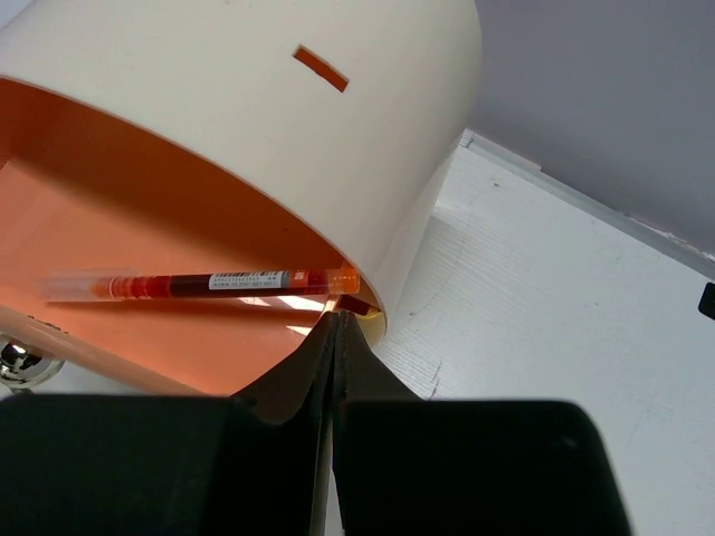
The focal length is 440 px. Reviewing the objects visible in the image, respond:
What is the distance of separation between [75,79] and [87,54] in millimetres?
12

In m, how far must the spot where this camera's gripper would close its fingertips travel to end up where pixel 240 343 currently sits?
0.061

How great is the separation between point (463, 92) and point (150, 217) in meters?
0.170

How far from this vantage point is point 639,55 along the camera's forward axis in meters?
0.313

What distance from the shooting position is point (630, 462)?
1.107 ft

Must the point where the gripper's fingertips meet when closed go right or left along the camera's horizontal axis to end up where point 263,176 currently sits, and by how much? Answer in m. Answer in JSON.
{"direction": "left", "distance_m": 0.025}

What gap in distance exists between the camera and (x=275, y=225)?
209 millimetres

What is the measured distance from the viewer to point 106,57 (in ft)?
0.470

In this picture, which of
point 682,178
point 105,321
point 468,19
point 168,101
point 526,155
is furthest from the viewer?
point 526,155

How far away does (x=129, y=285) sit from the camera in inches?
7.01

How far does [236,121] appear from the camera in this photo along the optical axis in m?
0.144

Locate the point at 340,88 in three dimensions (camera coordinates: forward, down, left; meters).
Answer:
(0.164, -0.070, 0.007)

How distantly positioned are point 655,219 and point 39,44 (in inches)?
19.11

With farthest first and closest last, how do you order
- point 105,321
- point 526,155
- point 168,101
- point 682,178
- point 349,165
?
point 526,155, point 682,178, point 105,321, point 349,165, point 168,101

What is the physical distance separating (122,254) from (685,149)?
0.413 metres

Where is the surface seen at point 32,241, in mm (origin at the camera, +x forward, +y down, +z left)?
(201, -15, 151)

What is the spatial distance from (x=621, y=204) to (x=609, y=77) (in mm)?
142

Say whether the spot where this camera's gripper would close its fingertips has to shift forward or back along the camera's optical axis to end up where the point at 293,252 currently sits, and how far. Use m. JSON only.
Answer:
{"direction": "forward", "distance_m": 0.055}

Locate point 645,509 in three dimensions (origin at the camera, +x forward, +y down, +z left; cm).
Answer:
(32.6, 17.7, -21.6)

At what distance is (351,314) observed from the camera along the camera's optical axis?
14.5cm

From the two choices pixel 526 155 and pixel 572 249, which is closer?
pixel 572 249

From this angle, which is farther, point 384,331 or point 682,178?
point 682,178

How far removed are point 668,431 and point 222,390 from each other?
0.355m

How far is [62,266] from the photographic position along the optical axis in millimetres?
197

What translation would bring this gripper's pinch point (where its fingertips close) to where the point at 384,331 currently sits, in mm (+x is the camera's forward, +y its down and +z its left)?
(61, 10, -19)

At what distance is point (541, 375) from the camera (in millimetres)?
361

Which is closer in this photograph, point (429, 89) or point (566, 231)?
point (429, 89)
